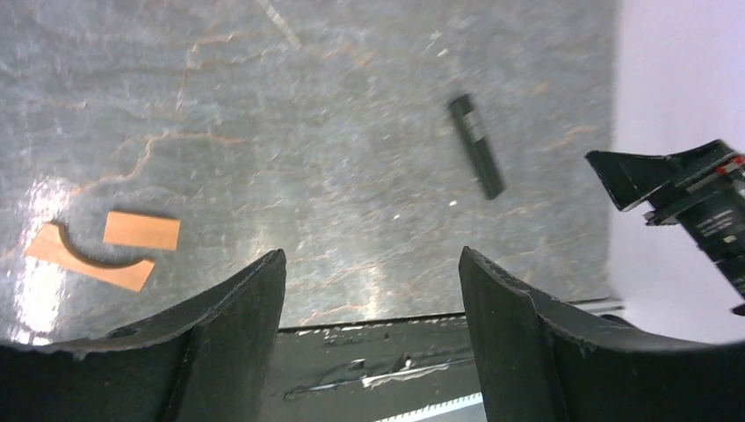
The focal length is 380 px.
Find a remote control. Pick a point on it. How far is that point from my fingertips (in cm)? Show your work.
Where the fingertips would meet: at (372, 261), depth: about 14.9 cm
Remote control: at (477, 145), depth: about 54.4 cm
Ahead = object depth - fingertip depth = 54.4 - 14.9 = 39.5 cm
Right of the fingertips: about 14.5 cm
Down from the fingertips: about -11.4 cm
Straight-line distance = sqrt(ahead^2 + right^2 + down^2) = sqrt(39.5^2 + 14.5^2 + (-11.4)^2) = 43.6 cm
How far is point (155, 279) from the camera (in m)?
0.320
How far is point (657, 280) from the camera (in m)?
0.759
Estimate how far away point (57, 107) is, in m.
0.283
